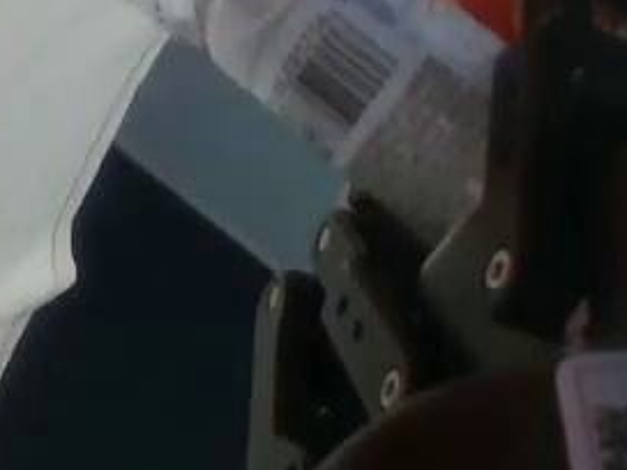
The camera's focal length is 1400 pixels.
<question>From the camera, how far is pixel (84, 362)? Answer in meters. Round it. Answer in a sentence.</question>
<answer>The estimated depth of pixel (84, 362) from the camera is 1.19 m.</answer>
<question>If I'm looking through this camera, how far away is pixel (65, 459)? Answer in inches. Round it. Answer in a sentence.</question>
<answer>In this image, the depth of pixel (65, 459) is roughly 46 in.</answer>
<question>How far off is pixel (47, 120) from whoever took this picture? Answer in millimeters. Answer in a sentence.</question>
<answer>In this image, the depth of pixel (47, 120) is roughly 697 mm.</answer>
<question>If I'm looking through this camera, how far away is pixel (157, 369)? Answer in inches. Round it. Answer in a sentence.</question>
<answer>Seen from the camera, pixel (157, 369) lies at a depth of 47 in.</answer>
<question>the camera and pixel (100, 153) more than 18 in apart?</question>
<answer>Yes</answer>
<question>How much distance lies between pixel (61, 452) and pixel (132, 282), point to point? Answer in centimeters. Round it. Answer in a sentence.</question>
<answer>Measured point to point, pixel (61, 452) and pixel (132, 282) are 16 cm apart.</answer>
